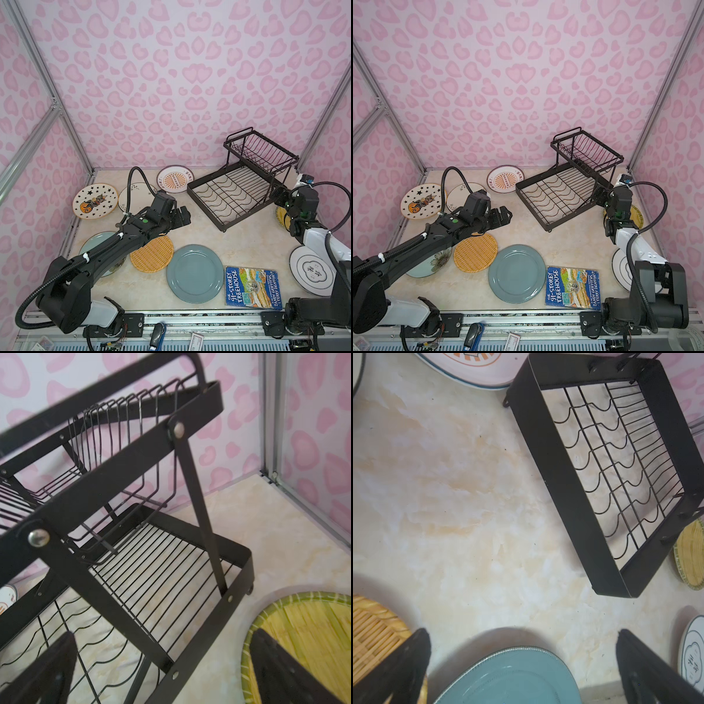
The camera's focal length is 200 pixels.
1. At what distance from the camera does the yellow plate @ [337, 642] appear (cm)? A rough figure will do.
21 cm.
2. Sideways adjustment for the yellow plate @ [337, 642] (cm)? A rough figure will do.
Right: 19 cm.
